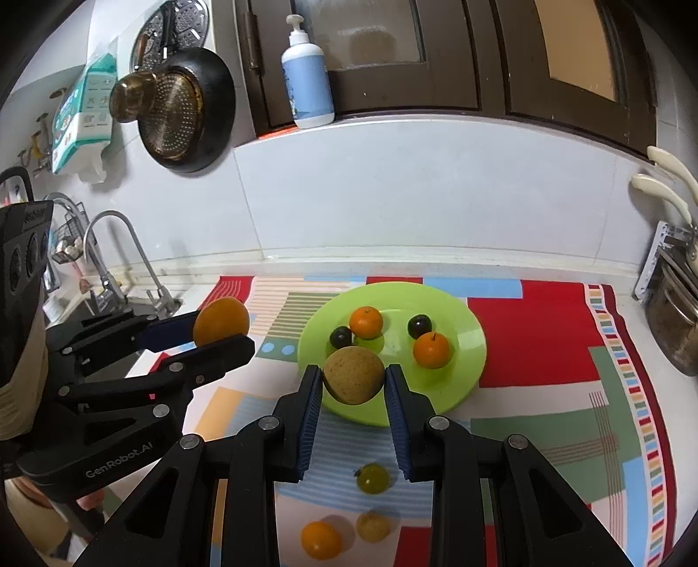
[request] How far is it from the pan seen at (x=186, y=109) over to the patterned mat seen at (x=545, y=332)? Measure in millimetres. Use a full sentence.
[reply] Taking depth into account, the pan seen at (x=186, y=109) and the patterned mat seen at (x=545, y=332) are 591 mm apart.
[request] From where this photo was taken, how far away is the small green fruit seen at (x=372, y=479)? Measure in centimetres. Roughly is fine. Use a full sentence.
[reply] The small green fruit seen at (x=372, y=479) has a depth from the camera of 18 cm.
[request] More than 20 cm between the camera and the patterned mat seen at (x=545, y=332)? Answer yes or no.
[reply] yes
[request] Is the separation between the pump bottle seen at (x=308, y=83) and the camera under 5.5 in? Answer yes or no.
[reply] no
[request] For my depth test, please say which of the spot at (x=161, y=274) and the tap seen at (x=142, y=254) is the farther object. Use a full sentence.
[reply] Given the spot at (x=161, y=274) and the tap seen at (x=142, y=254), the farther one from the lens is the spot at (x=161, y=274).
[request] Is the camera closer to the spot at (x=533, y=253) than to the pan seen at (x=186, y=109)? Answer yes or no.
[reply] no
